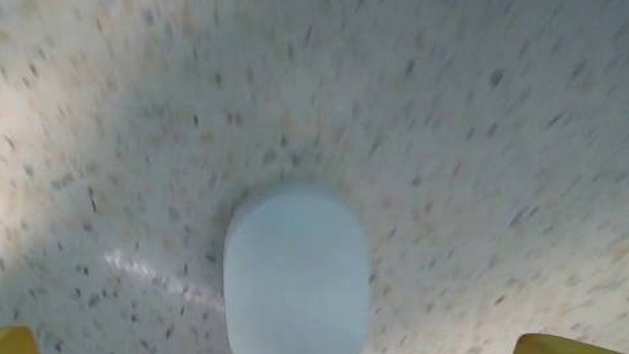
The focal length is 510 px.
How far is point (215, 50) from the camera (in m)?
0.148
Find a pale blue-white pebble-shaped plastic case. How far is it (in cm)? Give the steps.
Location: (295, 288)
Edges: (223, 288), (368, 288)
Apparent span = 368 - 223 = 145 px
Real span: about 4.2 cm
Distance from the camera = focal length * real span / apparent span = 510 * 4.2 / 145 = 14.8 cm
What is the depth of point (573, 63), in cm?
15.7
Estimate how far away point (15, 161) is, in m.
0.150
